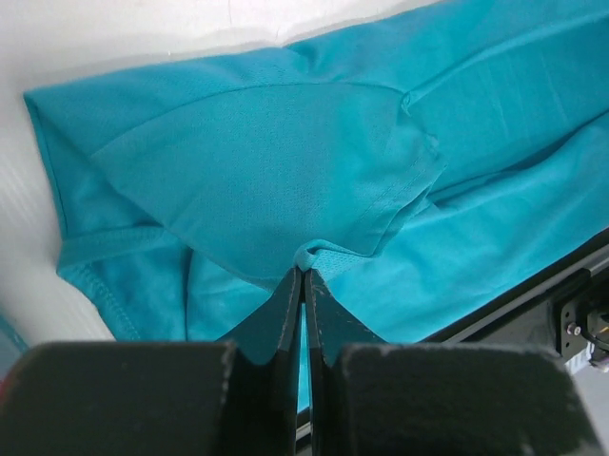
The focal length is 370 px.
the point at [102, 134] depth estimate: 18.0 centimetres
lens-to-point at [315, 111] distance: 21.2 centimetres
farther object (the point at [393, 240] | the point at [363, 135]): The point at [393, 240]
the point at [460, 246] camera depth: 30.4 centimetres
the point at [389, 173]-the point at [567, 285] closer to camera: The point at [389, 173]
